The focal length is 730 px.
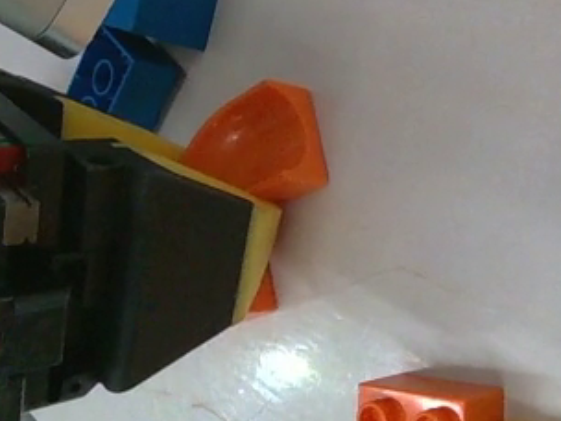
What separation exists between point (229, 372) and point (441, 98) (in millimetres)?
117

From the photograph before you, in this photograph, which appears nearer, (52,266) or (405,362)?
(52,266)

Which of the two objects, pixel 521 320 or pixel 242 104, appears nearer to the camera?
pixel 521 320

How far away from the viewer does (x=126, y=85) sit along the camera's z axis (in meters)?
0.258

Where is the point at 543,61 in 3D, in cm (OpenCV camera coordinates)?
(6.5, -3.7, 17.4)

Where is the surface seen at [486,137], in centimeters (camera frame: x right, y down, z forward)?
(5.4, -1.9, 18.4)

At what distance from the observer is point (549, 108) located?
17.3 cm

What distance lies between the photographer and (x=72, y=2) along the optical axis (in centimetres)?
15.3

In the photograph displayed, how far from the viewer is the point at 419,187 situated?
198 mm

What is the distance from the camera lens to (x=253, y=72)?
0.246 metres

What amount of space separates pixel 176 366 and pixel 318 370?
6.9 centimetres

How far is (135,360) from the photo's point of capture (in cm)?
18.2

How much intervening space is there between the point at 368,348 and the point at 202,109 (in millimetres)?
108

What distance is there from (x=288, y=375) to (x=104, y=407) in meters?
0.104

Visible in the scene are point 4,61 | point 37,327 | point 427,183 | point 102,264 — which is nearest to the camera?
point 37,327

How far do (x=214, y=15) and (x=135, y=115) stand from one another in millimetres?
46

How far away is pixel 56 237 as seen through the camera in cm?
16.6

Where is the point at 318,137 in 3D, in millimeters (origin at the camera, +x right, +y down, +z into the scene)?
(12, -22, 222)

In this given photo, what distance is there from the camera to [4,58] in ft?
1.224

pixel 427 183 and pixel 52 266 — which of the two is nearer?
pixel 52 266

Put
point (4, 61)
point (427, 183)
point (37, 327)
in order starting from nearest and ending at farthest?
point (37, 327), point (427, 183), point (4, 61)

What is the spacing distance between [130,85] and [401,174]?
10.9cm

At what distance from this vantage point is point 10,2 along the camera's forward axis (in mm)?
146
